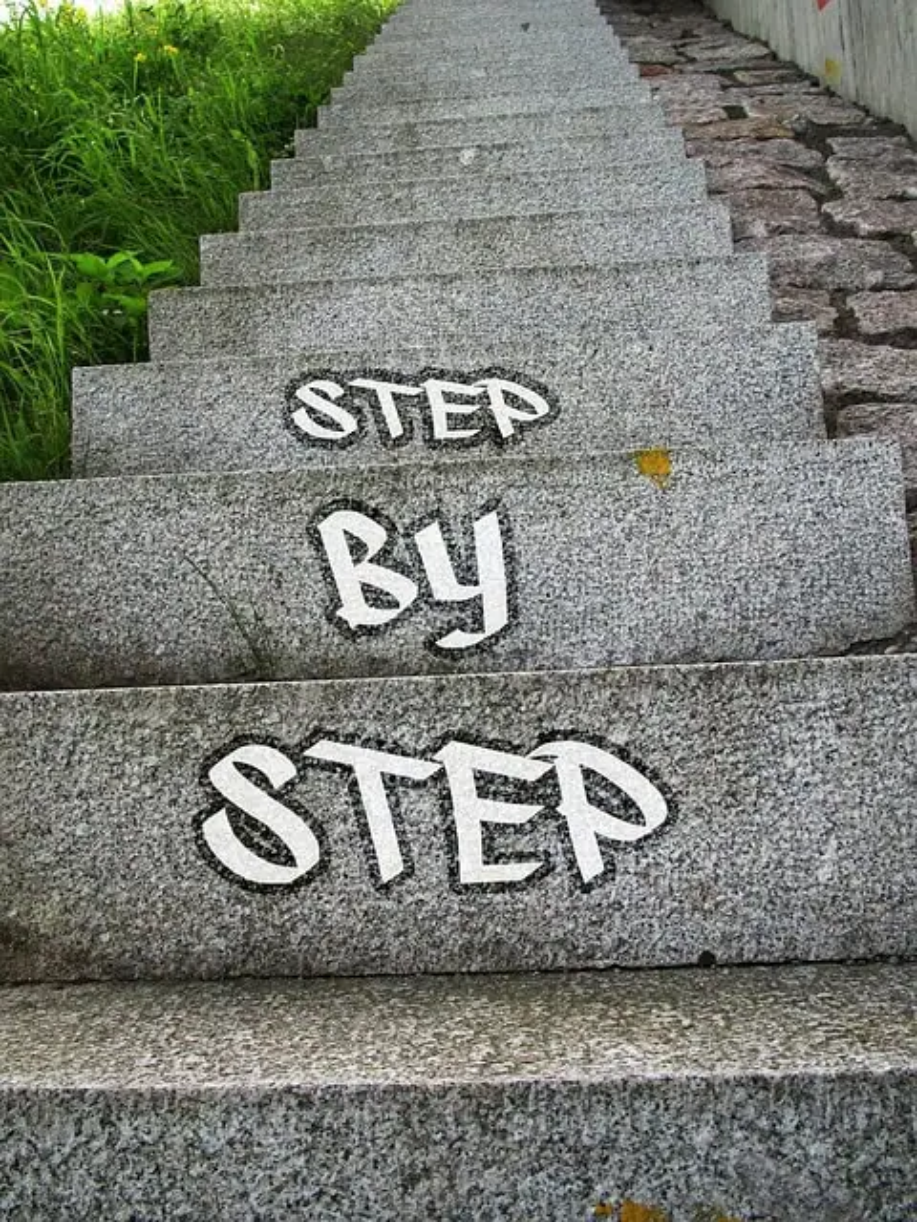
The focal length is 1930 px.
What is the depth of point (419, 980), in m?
1.185
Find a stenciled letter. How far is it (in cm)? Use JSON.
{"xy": [260, 812], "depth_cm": 121.5}
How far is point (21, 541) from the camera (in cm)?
144.6
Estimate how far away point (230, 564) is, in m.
1.416
